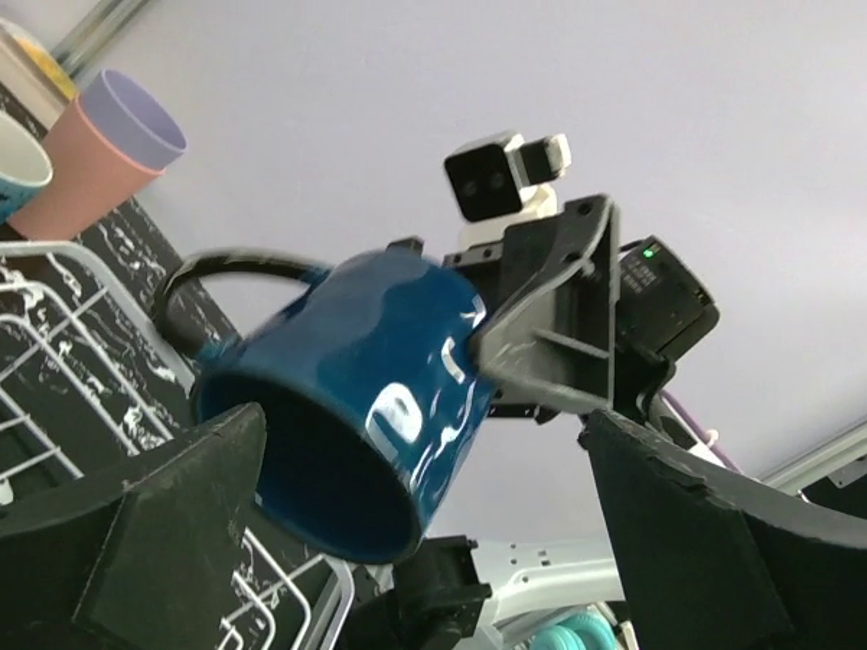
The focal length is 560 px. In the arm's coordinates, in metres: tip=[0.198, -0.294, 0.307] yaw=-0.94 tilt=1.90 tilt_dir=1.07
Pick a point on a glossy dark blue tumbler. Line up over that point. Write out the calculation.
Glossy dark blue tumbler: at (370, 390)
Where the gripper would land: (392, 450)
Error right in the image ≈ -0.015 m
Error up in the image ≈ 0.008 m
Image right, in the arm's axes = (cos(yaw), sin(yaw)) = (cos(-0.94), sin(-0.94)) = (0.590, -0.808)
Image up, in the arm's axes = (-sin(yaw), cos(yaw)) = (0.808, 0.590)
Move = error right · image right + error up · image up = -0.015 · (0.590, -0.808) + 0.008 · (0.808, 0.590) = (-0.002, 0.017) m
Goal = tip + move = (0.198, -0.294) + (-0.002, 0.017) = (0.196, -0.277) m
Distance to move = √((-0.002)² + 0.017²) = 0.017 m
Lined up before the move (within 0.02 m)? 0.017 < 0.02, so yes
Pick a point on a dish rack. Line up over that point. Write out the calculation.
Dish rack: at (62, 357)
Where the gripper would land: (392, 450)
Error right in the image ≈ -0.123 m
Error up in the image ≈ 0.296 m
Image right, in the arm's axes = (cos(yaw), sin(yaw)) = (cos(-0.94), sin(-0.94)) = (0.590, -0.808)
Image up, in the arm's axes = (-sin(yaw), cos(yaw)) = (0.808, 0.590)
Move = error right · image right + error up · image up = -0.123 · (0.590, -0.808) + 0.296 · (0.808, 0.590) = (0.167, 0.274) m
Goal = tip + move = (0.198, -0.294) + (0.167, 0.274) = (0.365, -0.020) m
Distance to move = √(0.167² + 0.274²) = 0.321 m
Lined up before the move (within 0.02 m)? 0.321 ≥ 0.02, so no
